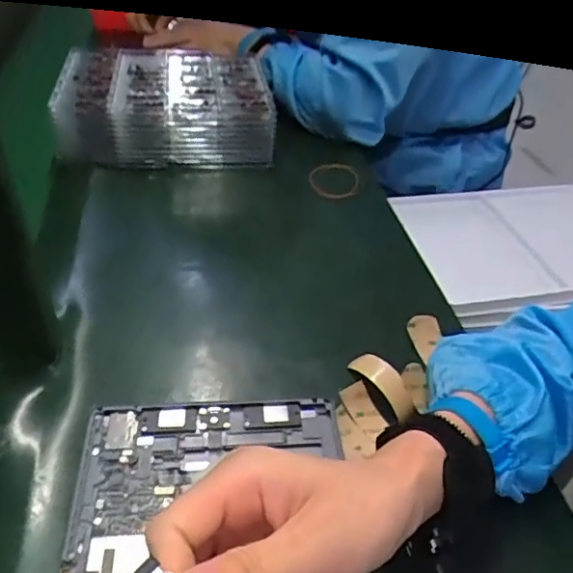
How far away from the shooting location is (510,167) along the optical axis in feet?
3.238

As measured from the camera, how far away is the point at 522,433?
1.079 ft

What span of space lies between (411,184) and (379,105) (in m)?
0.313

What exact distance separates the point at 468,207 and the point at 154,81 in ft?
1.552

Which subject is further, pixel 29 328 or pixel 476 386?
pixel 29 328

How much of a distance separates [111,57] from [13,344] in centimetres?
48.3

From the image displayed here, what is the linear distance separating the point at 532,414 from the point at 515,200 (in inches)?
21.62

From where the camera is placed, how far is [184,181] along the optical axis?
2.266ft

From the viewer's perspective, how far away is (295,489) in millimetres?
236

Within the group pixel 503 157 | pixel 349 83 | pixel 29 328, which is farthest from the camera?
pixel 503 157

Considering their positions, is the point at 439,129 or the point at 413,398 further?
the point at 439,129

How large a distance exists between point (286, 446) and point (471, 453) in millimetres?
123

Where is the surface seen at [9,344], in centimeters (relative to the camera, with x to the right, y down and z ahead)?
(-19.7, 4.1, 38.8)

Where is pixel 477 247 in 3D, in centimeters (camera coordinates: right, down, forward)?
(32.6, -6.7, 93.2)

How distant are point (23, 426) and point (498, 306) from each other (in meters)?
0.504

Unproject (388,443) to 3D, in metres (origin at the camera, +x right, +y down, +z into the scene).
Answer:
(0.056, 0.086, 0.299)

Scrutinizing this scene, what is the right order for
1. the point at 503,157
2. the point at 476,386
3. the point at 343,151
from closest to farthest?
the point at 476,386 < the point at 343,151 < the point at 503,157

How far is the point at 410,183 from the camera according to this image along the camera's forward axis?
91.9cm

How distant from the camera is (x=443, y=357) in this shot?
386mm

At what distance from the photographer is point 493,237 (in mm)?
907

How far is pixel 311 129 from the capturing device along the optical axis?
2.320ft

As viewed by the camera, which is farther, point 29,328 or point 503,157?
point 503,157

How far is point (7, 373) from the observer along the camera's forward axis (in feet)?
1.290
